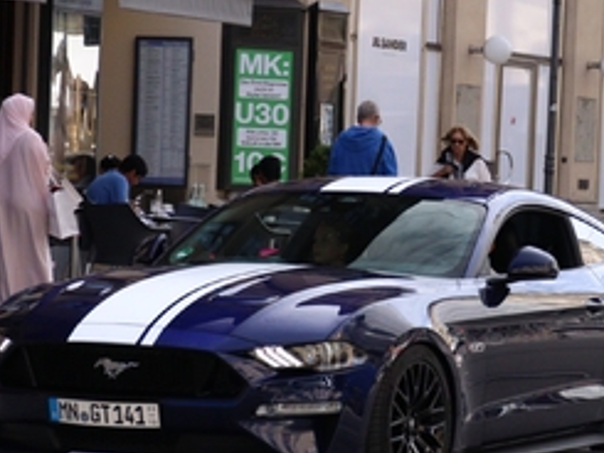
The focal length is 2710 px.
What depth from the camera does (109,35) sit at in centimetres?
2980

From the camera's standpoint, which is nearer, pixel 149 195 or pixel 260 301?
pixel 260 301

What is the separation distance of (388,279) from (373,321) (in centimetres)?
68

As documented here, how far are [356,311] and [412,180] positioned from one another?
2137 millimetres

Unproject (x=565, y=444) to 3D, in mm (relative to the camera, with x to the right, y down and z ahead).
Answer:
(1243, 1028, 12755)

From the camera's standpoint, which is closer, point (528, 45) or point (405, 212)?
point (405, 212)

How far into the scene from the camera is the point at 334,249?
1221 cm

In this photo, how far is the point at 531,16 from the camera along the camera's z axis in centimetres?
3677

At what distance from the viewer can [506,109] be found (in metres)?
36.0

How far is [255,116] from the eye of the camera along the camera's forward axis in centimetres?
3061

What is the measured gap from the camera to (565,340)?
1258 centimetres

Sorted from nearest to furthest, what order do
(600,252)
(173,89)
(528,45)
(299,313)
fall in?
1. (299,313)
2. (600,252)
3. (173,89)
4. (528,45)

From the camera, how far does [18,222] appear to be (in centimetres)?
2016

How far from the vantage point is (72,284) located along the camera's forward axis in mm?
11626

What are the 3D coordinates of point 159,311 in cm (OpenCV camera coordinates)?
(-58, 35, 1104)

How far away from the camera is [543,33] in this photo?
37113mm

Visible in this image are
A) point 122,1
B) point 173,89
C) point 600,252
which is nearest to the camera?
point 600,252

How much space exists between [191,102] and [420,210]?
17590 mm

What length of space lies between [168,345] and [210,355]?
18cm

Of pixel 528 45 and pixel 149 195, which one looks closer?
pixel 149 195

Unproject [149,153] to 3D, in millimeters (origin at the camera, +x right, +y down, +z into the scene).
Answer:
(-1684, -801, 29889)

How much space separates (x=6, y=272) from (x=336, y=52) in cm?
1198

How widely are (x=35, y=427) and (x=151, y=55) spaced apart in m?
18.9
